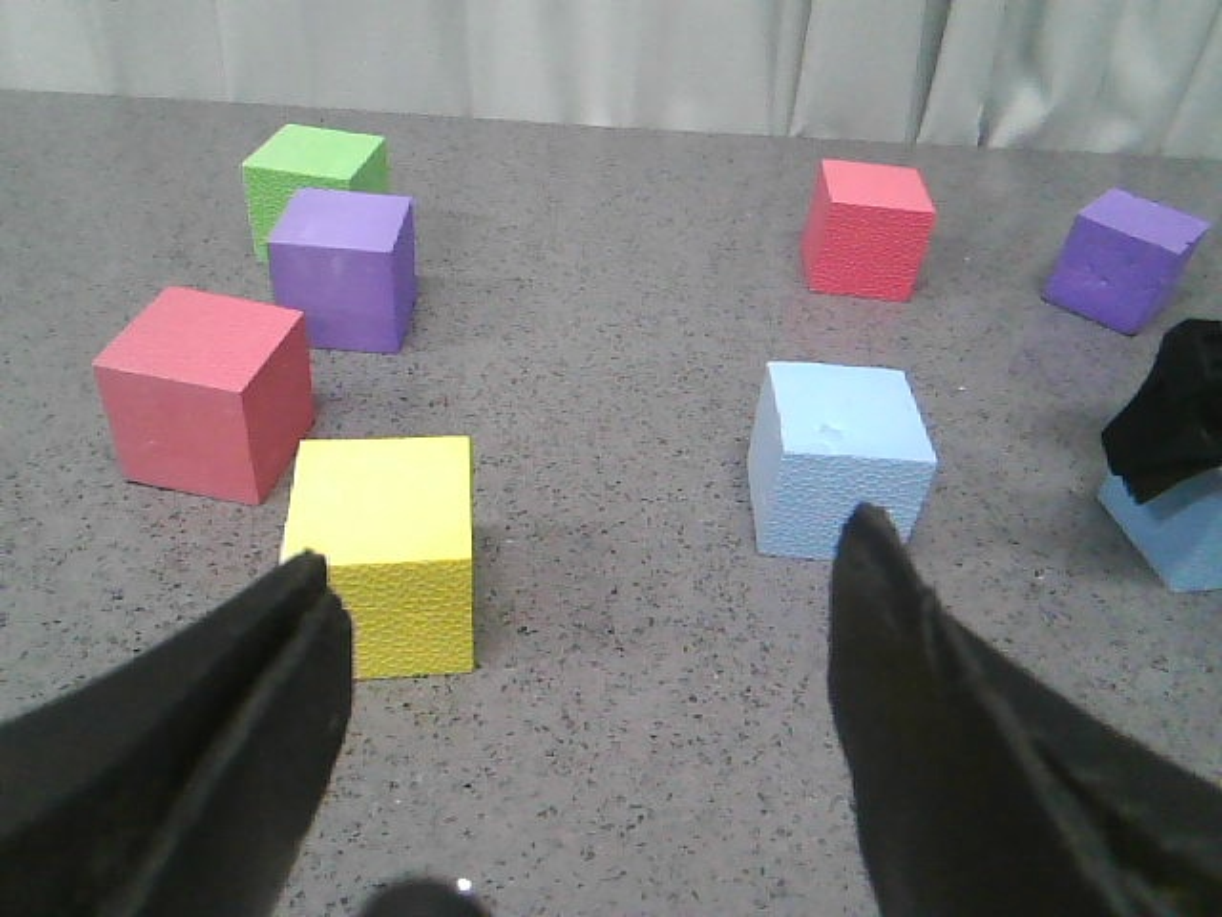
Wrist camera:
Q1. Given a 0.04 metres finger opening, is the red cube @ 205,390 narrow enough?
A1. no

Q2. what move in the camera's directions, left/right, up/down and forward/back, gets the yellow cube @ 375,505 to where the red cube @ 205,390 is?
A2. 0.075 metres to the left, 0.040 metres up and 0.042 metres forward

